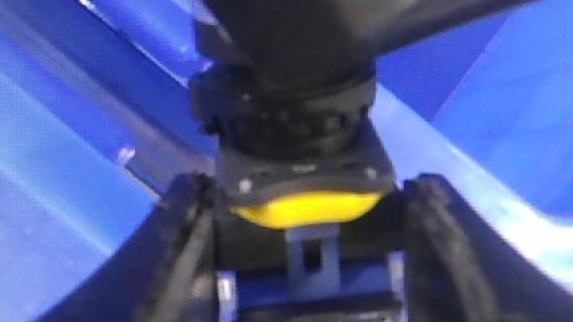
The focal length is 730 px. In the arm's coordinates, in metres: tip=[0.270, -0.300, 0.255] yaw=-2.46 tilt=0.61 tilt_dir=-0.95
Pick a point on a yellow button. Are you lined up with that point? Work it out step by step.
Yellow button: at (305, 208)
Spot straight below the gripper: (302, 270)
Gap right in the image ~ -0.001 m
Gap up in the image ~ 0.010 m
Image right, in the arm's axes = (cos(yaw), sin(yaw)) = (cos(-2.46), sin(-2.46)) = (-0.777, -0.630)
Image up, in the arm's axes = (-sin(yaw), cos(yaw)) = (0.630, -0.777)
Move = gap right * image right + gap up * image up = -0.001 * (-0.777, -0.630) + 0.010 * (0.630, -0.777) = (0.007, -0.007) m
New position = tip + move = (0.270, -0.300) + (0.007, -0.007) = (0.277, -0.307) m
Distance to move = sqrt(0.007**2 + (-0.007)**2) = 0.010 m
Lined up (within 0.02 m)? 0.010 < 0.02, so yes
